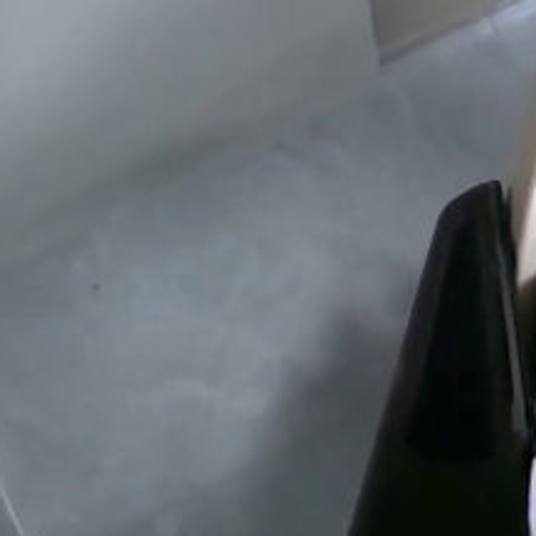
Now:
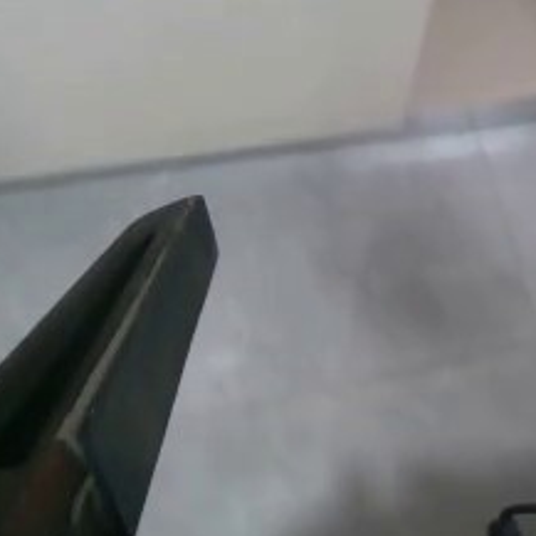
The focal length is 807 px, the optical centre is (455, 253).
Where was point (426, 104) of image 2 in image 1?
[407, 46]
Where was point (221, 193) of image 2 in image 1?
[192, 203]
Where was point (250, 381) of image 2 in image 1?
[292, 422]
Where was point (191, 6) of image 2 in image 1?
[4, 119]
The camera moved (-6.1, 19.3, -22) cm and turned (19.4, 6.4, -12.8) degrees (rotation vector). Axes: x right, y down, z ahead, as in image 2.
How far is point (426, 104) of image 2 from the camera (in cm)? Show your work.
In image 1: (407, 46)
Lens distortion: small
Corrected for the turn = (407, 46) rotated by (-19.4, -6.4, 12.8) degrees = (334, 306)
Disparity in y = 306 − 104 = 202 px
Pixels from centre = 306 − 253 = 53 px
Depth = (focal length × move down − pixels from centre × move ahead) ÷ disparity = (807 × 19.3 − 53 × (-22)) ÷ 202 = (15575.1 − (-1166)) ÷ 202 = 16741.1 ÷ 202 = 82.9 cm
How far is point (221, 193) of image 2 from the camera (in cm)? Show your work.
In image 1: (192, 203)
Lens distortion: small
Corrected for the turn = (192, 203) rotated by (-19.4, -6.4, 12.8) degrees = (67, 411)
Disparity in y = 411 − 193 = 218 px
Pixels from centre = 411 − 253 = 158 px
Depth = (focal length × move down − pixels from centre × move ahead) ÷ disparity = (807 × 19.3 − 158 × (-22)) ÷ 218 = (15575.1 − (-3476)) ÷ 218 = 19051.1 ÷ 218 = 87.4 cm
